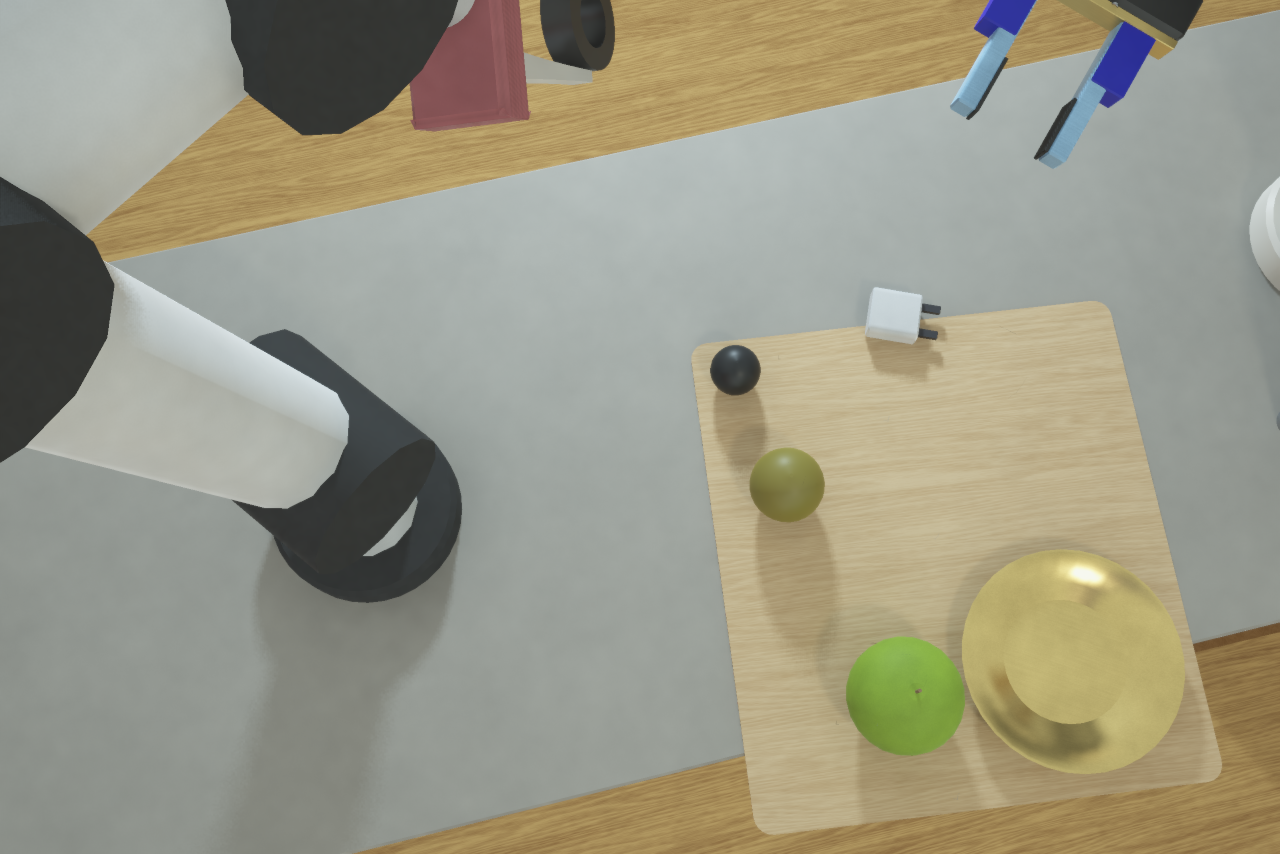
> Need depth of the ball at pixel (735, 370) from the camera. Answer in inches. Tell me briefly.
The depth is 36.0 in.
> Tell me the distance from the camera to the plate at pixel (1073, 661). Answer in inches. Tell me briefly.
Looks like 34.8 in.
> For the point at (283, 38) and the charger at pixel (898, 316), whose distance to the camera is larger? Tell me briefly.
The charger at pixel (898, 316) lies farther out.
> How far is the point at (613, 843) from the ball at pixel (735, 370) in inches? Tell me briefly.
My estimate is 40.8 in.
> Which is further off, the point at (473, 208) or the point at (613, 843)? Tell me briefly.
The farther one is the point at (613, 843).
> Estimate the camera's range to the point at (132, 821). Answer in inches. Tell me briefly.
The point at (132, 821) sits about 33.9 in away.
